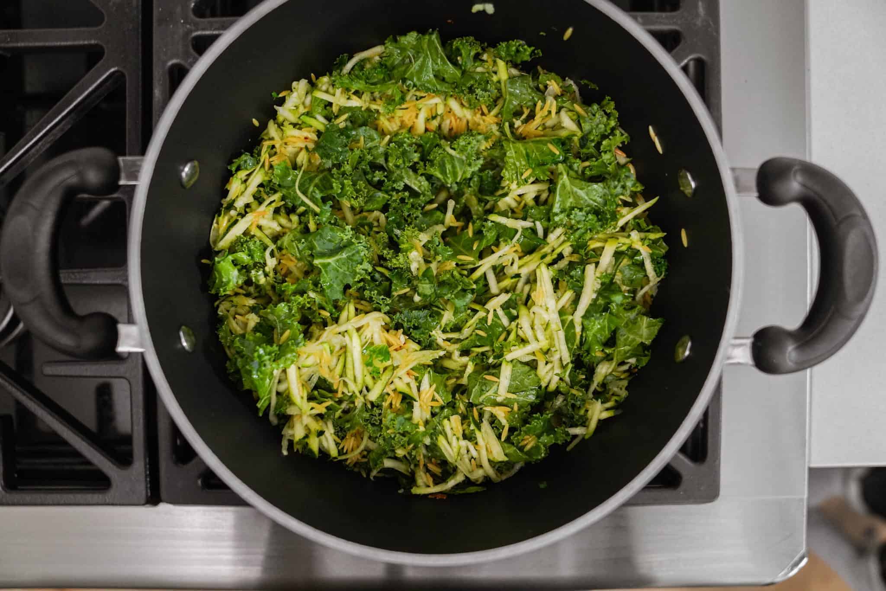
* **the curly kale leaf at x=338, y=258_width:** 31 millimetres.
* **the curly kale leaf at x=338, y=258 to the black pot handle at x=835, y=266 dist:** 245 millimetres.
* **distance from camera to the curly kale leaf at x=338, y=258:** 424 millimetres.
